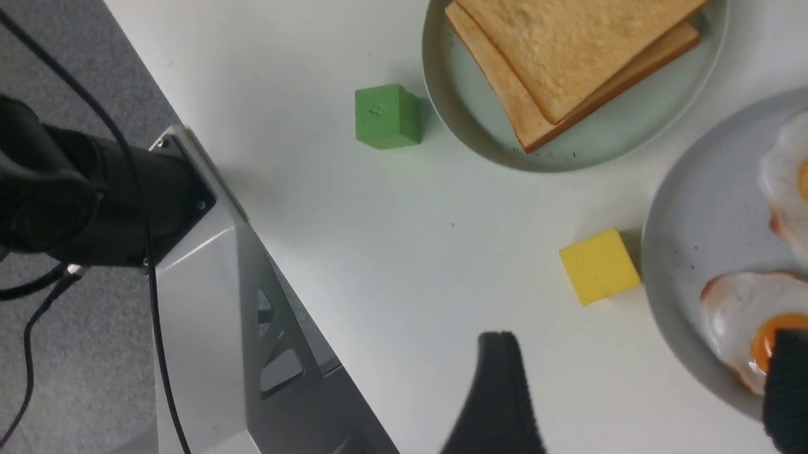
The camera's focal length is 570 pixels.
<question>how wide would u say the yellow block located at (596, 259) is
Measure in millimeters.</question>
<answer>Roughly 34 millimeters.</answer>
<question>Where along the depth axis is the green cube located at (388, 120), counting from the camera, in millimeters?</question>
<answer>Roughly 386 millimeters.</answer>
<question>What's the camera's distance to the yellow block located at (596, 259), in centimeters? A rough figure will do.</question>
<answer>Roughly 33 centimeters.</answer>
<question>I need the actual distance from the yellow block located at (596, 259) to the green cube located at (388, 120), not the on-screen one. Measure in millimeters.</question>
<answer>Roughly 163 millimeters.</answer>
